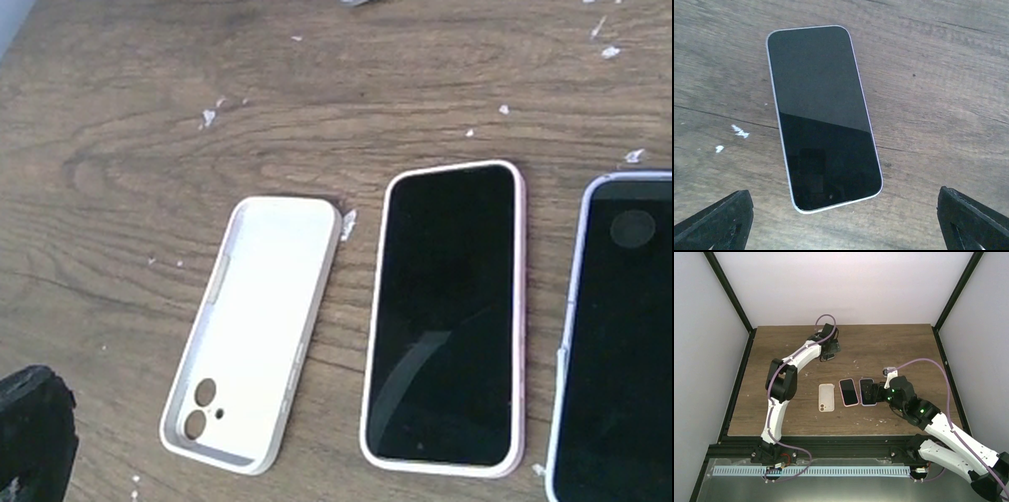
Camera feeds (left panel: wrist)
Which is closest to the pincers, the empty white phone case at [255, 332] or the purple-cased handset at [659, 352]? purple-cased handset
